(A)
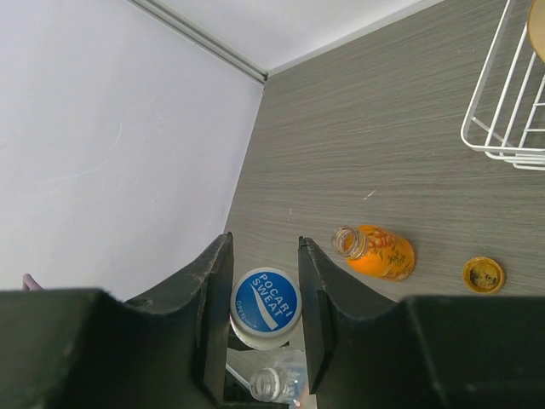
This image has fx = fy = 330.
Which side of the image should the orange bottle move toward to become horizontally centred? left
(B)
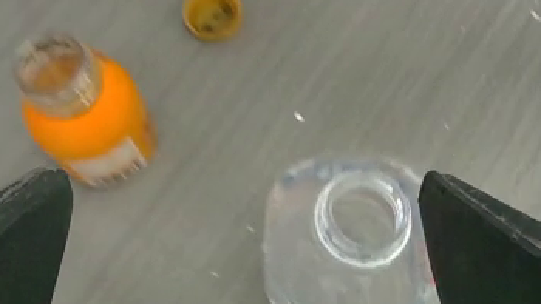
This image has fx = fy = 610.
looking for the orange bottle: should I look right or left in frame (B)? left
